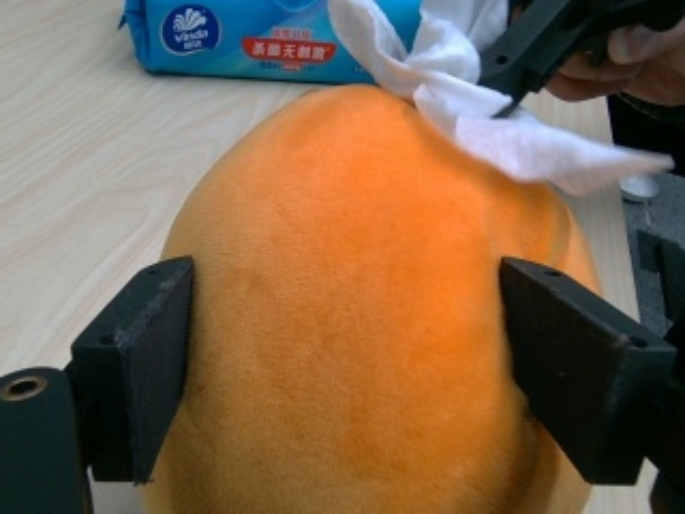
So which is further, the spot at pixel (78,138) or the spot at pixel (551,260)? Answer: The spot at pixel (78,138).
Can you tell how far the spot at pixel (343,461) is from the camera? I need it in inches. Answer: 3 inches.
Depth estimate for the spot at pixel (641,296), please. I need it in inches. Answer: 47 inches.
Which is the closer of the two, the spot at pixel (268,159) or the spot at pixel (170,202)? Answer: The spot at pixel (268,159).
